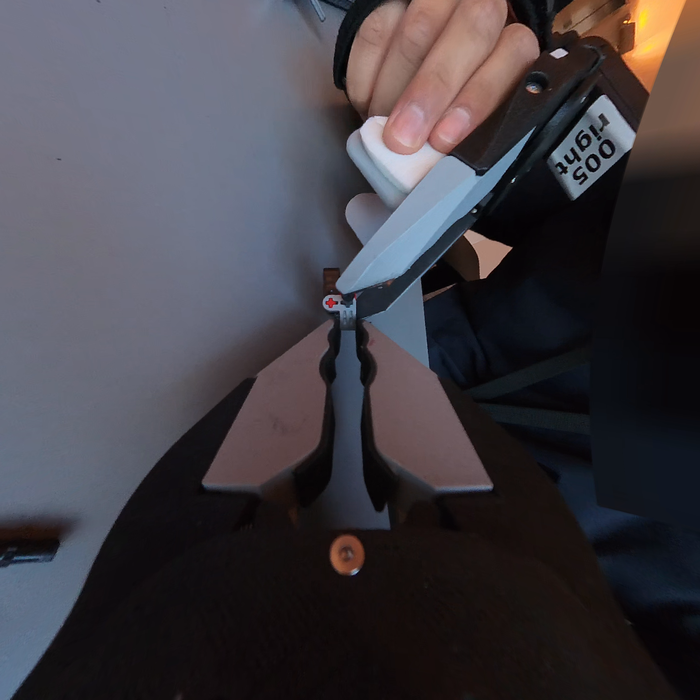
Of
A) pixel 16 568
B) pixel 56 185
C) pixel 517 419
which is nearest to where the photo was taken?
pixel 16 568

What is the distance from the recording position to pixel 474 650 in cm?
4.0

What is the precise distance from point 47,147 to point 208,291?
0.059 meters

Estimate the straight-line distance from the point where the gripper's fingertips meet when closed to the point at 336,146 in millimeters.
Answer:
150

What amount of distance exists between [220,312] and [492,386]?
252 mm

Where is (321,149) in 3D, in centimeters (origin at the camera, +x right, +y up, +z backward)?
(-1.9, 13.7, -20.1)

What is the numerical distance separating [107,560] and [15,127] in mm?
118

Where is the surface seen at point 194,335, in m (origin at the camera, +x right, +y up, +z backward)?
(-0.058, 0.006, -0.110)

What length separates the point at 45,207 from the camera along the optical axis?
0.085 m

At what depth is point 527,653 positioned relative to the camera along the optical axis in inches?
1.58

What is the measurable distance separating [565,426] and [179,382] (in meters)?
0.275

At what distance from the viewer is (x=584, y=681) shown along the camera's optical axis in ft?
0.124

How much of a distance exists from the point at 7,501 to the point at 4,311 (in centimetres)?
4.6

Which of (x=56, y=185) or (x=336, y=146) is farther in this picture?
(x=336, y=146)

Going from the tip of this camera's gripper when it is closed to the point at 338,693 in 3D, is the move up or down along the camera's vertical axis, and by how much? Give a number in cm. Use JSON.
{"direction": "down", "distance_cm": 5.8}

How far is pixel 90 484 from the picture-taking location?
0.263ft

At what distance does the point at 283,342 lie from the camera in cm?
14.1

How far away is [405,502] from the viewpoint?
7.0 centimetres

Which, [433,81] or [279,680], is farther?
[433,81]

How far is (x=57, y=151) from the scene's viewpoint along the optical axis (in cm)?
9.0

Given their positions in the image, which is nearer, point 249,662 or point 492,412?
point 249,662

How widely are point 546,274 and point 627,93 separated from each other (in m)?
0.160

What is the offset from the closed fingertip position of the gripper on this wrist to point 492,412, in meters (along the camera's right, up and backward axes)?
(0.130, -0.073, -0.117)

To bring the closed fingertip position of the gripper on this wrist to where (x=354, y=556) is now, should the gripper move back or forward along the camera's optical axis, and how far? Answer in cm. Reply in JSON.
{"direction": "back", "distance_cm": 10.1}

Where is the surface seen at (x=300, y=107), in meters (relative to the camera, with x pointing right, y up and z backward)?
(-0.032, 0.159, -0.192)

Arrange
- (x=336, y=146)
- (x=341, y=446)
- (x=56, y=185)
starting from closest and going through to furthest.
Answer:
(x=56, y=185), (x=341, y=446), (x=336, y=146)

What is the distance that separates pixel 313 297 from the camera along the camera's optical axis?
0.164 metres
